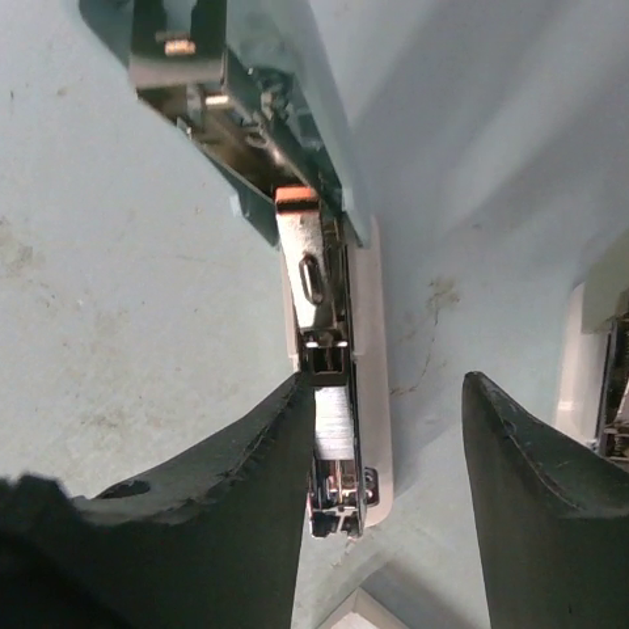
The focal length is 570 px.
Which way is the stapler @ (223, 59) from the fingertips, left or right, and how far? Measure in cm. 1.9 centimetres to the left
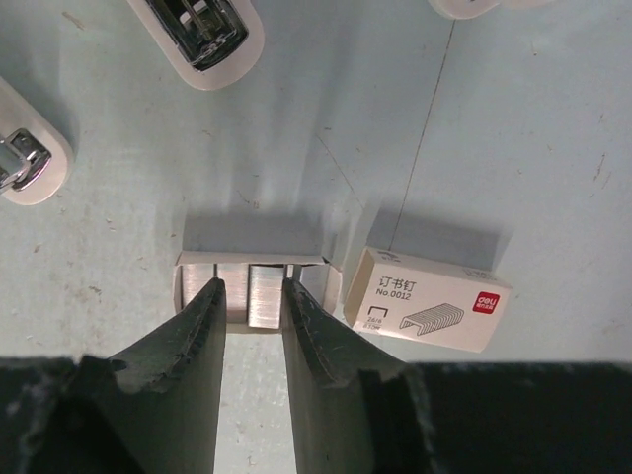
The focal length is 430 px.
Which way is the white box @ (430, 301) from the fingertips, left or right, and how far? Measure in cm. 6.5 centimetres to the right
